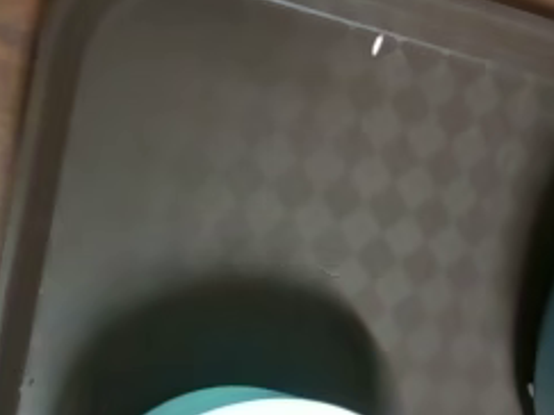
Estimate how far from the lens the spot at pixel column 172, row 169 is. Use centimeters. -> Estimated at 23 centimeters.
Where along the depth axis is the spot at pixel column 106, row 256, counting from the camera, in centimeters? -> 23 centimeters or so.
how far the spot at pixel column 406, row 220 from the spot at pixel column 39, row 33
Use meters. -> My estimate is 0.14 meters.
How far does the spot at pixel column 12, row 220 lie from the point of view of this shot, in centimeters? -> Close to 22 centimeters.
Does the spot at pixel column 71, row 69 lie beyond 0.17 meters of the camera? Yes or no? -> yes
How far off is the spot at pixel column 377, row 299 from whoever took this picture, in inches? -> The camera is 10 inches from the spot at pixel column 377, row 299.
